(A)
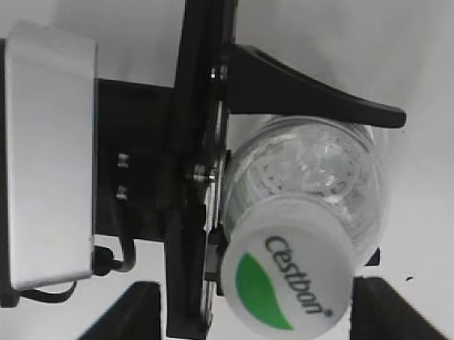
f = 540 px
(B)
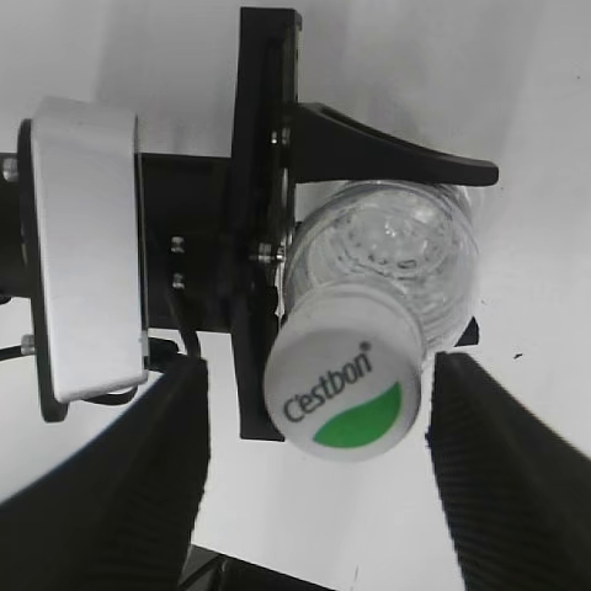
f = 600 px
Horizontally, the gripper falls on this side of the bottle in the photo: left
